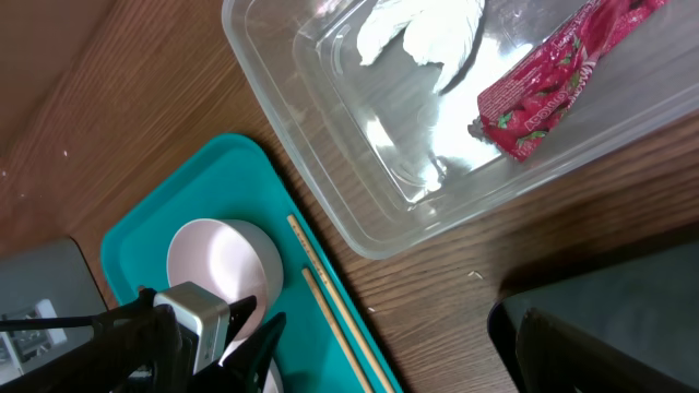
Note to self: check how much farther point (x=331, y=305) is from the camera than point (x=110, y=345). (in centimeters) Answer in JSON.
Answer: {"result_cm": 26.7}
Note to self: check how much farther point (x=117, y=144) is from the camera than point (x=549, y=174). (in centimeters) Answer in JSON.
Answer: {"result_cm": 26.1}
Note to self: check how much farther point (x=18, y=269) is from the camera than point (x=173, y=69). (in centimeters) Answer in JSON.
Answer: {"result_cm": 6.2}
